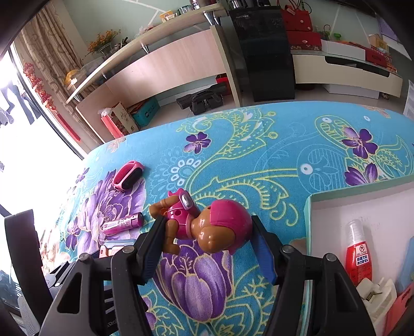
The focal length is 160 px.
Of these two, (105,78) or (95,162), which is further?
(105,78)

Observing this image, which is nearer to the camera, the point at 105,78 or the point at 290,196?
the point at 290,196

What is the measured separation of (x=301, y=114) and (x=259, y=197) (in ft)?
0.52

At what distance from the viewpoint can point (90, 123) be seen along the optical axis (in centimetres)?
107.2

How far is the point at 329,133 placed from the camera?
164 mm

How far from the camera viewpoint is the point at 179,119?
1.25m

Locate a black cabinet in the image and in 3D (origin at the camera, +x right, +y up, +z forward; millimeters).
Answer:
(264, 51), at (370, 804, 717)

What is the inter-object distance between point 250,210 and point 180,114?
131.5 cm

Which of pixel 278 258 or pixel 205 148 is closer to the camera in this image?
pixel 278 258

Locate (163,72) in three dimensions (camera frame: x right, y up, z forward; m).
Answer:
(-0.367, 0.901, 1.094)

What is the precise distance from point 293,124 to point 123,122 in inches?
54.20

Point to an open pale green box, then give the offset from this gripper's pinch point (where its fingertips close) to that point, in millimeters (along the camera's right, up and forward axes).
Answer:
[309, 206], offset (81, 14, -23)

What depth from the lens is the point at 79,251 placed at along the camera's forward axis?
196mm

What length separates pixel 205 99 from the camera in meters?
0.94

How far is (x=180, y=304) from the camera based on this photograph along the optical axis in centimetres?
11.8

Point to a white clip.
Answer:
[376,297]

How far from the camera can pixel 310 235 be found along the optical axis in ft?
0.30

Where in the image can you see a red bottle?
(358, 248)

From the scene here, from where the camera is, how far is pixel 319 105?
20.1 cm

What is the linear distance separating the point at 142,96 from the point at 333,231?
5.411 ft

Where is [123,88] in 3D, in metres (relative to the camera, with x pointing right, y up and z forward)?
(-0.823, 0.884, 1.228)
